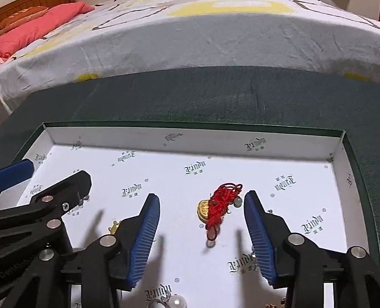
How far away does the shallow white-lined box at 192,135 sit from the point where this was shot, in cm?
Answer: Approximately 18.9 cm
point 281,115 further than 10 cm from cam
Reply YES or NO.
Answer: YES
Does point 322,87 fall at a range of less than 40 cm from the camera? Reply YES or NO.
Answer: YES
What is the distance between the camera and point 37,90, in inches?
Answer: Approximately 19.9 in
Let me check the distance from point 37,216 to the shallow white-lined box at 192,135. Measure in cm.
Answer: Approximately 13.8 cm
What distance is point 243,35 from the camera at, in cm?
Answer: Approximately 32.8 cm
